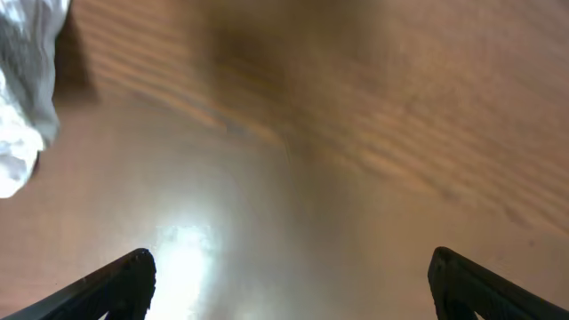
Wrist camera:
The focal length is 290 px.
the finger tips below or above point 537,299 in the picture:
Above
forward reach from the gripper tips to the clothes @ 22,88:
0.119 meters
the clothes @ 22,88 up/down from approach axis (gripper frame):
0.032 meters up
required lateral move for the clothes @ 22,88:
Left
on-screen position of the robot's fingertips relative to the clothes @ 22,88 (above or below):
Below
